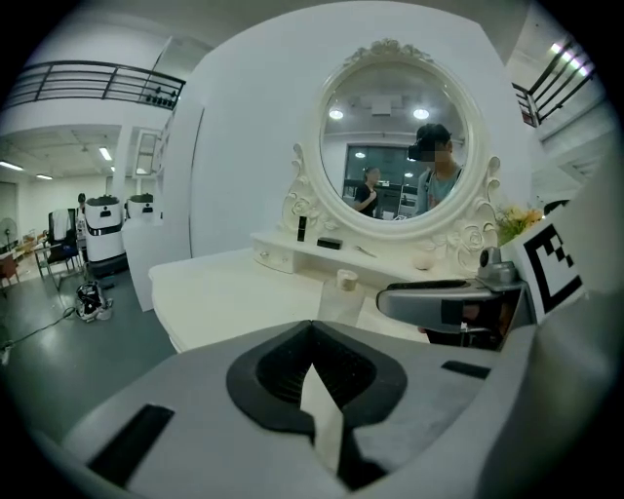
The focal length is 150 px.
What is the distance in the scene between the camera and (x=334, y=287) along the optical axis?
0.688 ft

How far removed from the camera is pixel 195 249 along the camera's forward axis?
1.130 m

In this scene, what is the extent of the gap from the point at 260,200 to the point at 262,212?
0.191 feet

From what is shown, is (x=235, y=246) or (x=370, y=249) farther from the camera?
(x=235, y=246)

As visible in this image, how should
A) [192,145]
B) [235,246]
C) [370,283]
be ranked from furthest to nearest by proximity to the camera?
[192,145]
[235,246]
[370,283]

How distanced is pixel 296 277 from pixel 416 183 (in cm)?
42.8

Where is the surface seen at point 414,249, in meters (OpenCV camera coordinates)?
(0.269, 0.001, 0.339)

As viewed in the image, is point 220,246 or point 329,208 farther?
point 220,246

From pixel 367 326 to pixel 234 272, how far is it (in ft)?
1.150

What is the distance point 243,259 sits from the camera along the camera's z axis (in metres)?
0.471

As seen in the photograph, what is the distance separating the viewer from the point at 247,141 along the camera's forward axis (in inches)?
24.31

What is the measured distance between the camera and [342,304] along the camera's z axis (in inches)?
7.78

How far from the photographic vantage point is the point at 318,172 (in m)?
0.433

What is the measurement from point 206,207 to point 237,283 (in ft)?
2.980

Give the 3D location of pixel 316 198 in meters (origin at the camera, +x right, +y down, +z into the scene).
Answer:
(0.015, -0.162, 0.451)

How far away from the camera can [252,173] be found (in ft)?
2.034

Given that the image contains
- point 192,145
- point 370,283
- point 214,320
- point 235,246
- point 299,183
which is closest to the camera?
point 214,320

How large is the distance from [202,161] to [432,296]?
1444 mm

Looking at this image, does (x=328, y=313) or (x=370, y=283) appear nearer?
(x=328, y=313)

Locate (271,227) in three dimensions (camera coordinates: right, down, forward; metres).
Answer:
(-0.165, -0.091, 0.596)

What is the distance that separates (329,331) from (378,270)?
24.2 cm

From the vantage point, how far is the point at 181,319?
184 millimetres

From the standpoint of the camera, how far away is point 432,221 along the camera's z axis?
305mm
